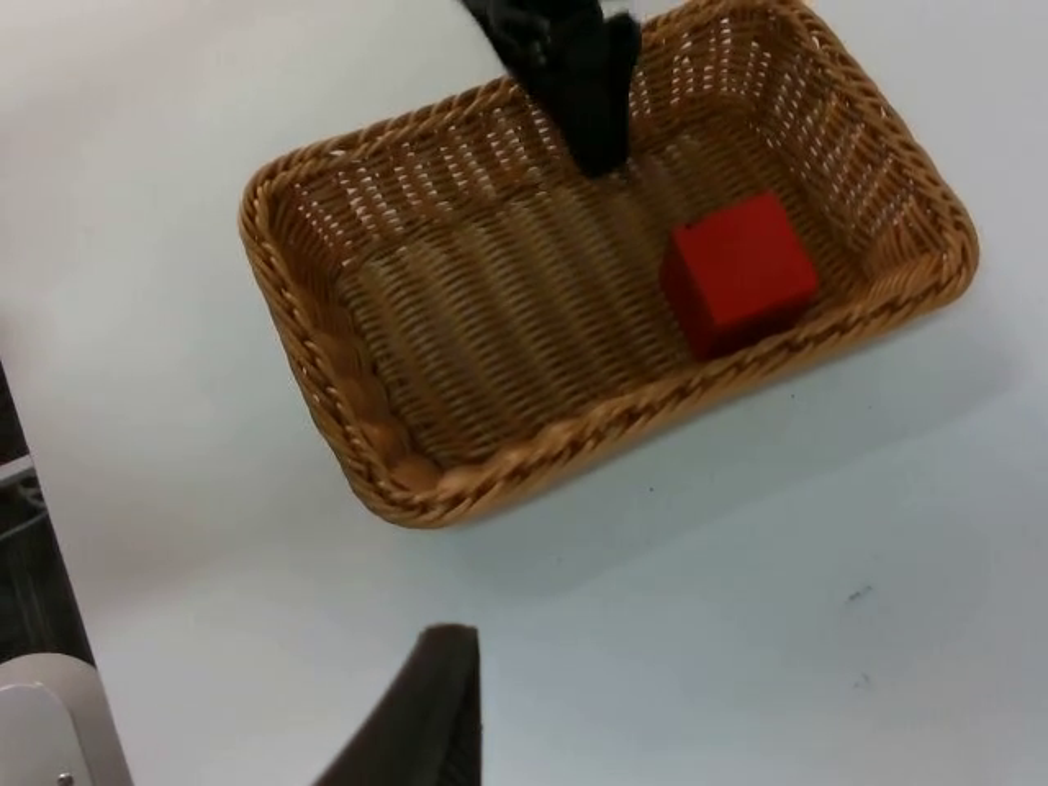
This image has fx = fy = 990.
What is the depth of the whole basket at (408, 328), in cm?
45.0
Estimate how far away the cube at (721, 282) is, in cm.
44.4
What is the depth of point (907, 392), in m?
0.480
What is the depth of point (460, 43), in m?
0.572
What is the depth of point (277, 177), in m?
0.456
